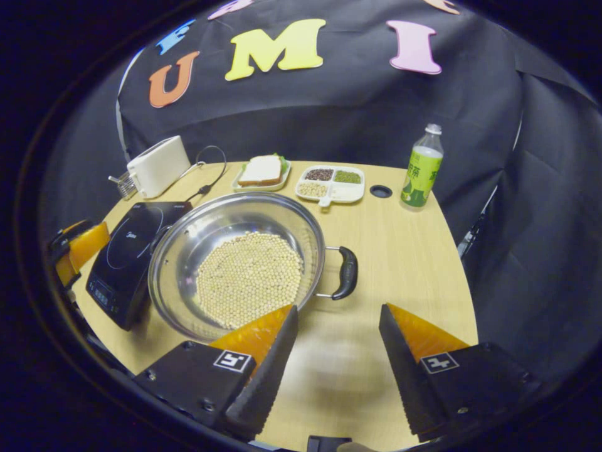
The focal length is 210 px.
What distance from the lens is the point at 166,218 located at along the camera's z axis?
38.0 centimetres

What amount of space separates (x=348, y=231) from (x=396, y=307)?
0.259 metres

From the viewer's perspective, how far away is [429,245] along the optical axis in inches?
12.37

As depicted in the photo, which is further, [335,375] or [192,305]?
[192,305]

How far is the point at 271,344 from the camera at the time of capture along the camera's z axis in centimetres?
9.0

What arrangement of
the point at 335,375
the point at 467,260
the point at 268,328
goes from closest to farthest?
the point at 268,328
the point at 335,375
the point at 467,260

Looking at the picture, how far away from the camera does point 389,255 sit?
0.314 m

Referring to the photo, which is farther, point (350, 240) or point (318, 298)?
point (350, 240)

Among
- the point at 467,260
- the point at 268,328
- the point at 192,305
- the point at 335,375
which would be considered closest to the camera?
the point at 268,328

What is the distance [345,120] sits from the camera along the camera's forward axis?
0.586 m

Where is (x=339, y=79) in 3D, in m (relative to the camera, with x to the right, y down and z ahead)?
(0.091, -0.538, 0.480)

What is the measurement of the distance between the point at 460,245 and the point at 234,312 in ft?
3.717

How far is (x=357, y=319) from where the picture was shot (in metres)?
0.239

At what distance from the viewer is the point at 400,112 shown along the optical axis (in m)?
0.506

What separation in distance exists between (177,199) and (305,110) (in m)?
0.523

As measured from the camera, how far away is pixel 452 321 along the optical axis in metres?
0.199

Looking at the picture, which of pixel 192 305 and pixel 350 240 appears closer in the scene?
pixel 192 305

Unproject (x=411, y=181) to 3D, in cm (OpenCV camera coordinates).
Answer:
(21.8, -10.6, 35.4)

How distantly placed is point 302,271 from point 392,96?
0.641 metres

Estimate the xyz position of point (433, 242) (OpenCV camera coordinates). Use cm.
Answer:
(24.7, 3.4, 31.9)

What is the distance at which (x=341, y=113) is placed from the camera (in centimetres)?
56.9

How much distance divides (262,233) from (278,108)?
525mm

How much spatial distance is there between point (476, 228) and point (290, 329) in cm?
107.1
